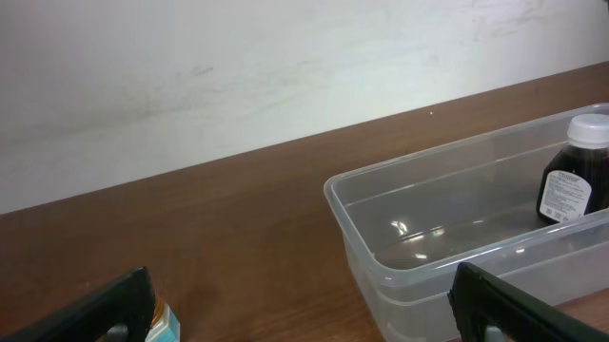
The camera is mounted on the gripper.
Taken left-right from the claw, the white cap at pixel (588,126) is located 0.239 m right.
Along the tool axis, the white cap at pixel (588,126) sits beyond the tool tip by 0.178 m.
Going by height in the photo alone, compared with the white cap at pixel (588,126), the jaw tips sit lower.
